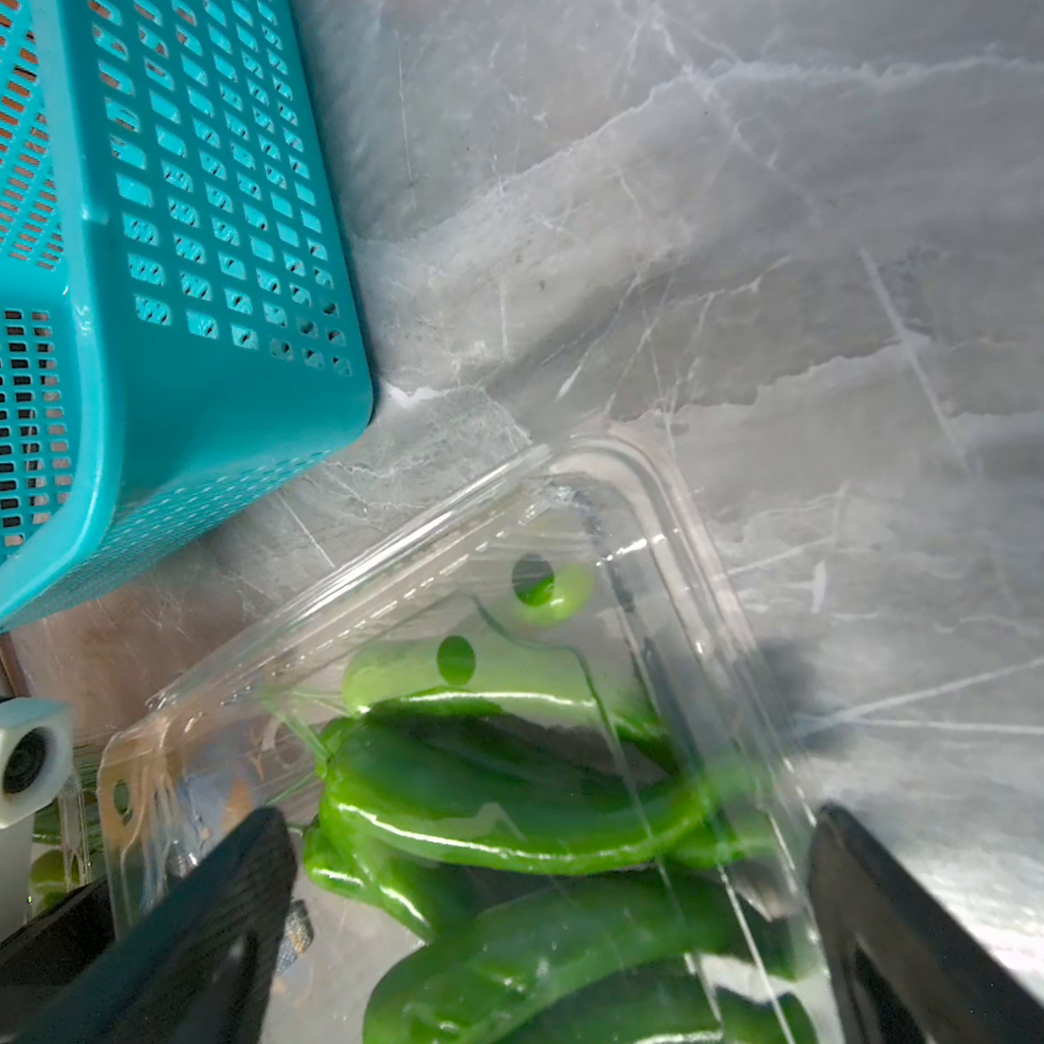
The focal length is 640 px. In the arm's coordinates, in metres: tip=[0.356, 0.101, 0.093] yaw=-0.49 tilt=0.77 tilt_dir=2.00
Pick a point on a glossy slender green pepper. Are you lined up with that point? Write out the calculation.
Glossy slender green pepper: pixel (454, 810)
Going straight down, the gripper lands at: (749, 689)
Offset right in the picture: about -0.059 m
Offset up in the picture: about -0.029 m
Picture right, in the arm's axes = (cos(yaw), sin(yaw)) = (cos(-0.49), sin(-0.49)) = (0.882, -0.471)
Picture up, in the arm's axes = (-sin(yaw), cos(yaw)) = (0.471, 0.882)
Move = offset right * picture right + offset up * picture up = -0.059 * (0.882, -0.471) + (-0.029) * (0.471, 0.882) = (-0.066, 0.002) m
New position = tip + move = (0.356, 0.101) + (-0.066, 0.002) = (0.290, 0.103) m
Distance to move = sqrt((-0.066)^2 + 0.002^2) = 0.066 m
Lined up (within 0.02 m)? 0.066 >= 0.02, so no
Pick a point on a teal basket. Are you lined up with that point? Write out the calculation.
Teal basket: pixel (107, 366)
Going straight down, the gripper lands at: (749, 689)
Offset right in the picture: about -0.110 m
Offset up in the picture: about 0.073 m
Picture right, in the arm's axes = (cos(yaw), sin(yaw)) = (cos(-0.49), sin(-0.49)) = (0.882, -0.471)
Picture up, in the arm's axes = (-sin(yaw), cos(yaw)) = (0.471, 0.882)
Move = offset right * picture right + offset up * picture up = -0.110 * (0.882, -0.471) + 0.073 * (0.471, 0.882) = (-0.063, 0.116) m
New position = tip + move = (0.356, 0.101) + (-0.063, 0.116) = (0.293, 0.217) m
Distance to move = sqrt((-0.063)^2 + 0.116^2) = 0.132 m
Lined up (within 0.02 m)? 0.132 >= 0.02, so no
